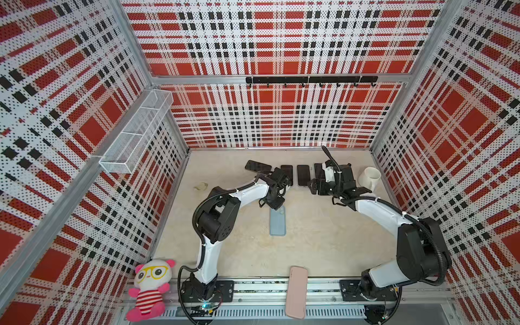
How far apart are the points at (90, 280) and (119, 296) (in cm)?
17.2
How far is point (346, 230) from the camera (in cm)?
90.4
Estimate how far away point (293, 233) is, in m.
0.90
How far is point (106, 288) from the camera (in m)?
0.67
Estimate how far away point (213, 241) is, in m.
0.54
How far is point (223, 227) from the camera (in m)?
0.53
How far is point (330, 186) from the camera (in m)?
0.78
